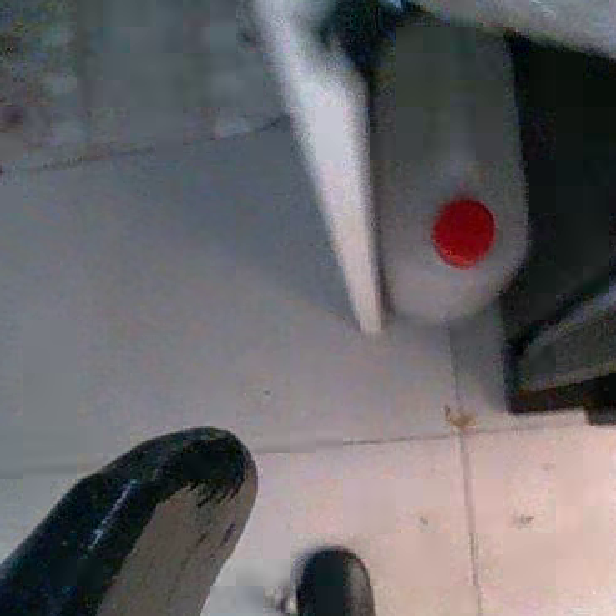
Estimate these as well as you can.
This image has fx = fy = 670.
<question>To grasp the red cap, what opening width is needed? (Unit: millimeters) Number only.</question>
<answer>45</answer>
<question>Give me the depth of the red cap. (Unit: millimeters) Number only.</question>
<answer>451</answer>
